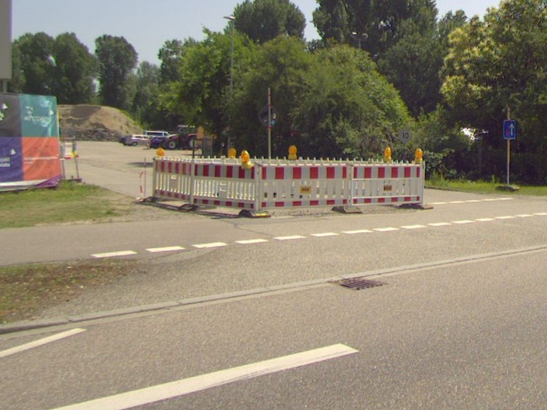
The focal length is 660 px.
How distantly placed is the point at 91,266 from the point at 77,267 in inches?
6.0

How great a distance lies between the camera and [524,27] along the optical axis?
26971mm

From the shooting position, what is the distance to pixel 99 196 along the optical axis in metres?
19.1

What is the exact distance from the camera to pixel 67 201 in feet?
58.0

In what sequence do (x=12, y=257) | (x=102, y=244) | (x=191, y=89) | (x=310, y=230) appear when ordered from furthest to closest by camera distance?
(x=191, y=89), (x=310, y=230), (x=102, y=244), (x=12, y=257)

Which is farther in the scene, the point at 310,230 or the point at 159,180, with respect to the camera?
the point at 159,180

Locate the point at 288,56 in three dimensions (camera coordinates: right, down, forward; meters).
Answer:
(0.80, -7.14, 32.88)

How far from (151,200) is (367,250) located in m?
8.68

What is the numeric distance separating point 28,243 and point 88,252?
1.16 meters

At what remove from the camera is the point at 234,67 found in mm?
41133

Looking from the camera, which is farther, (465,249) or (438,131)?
(438,131)

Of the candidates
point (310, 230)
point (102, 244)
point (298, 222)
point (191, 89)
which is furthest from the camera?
point (191, 89)

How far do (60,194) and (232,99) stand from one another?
64.2 ft

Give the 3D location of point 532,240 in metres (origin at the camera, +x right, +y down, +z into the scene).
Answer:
(4.21, 0.58, 10.35)

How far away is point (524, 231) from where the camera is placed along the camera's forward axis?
11.3 m

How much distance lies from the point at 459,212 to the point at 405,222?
2534 millimetres

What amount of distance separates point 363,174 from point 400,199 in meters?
1.26

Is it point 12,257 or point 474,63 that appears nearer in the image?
point 12,257

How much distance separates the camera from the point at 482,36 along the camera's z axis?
29.9 meters

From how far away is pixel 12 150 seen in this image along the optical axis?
1889 centimetres

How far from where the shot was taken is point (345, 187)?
22.4 metres

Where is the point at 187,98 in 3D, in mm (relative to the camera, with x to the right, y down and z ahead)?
(-5006, -6181, 40613)

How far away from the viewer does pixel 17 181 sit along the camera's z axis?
19036 millimetres
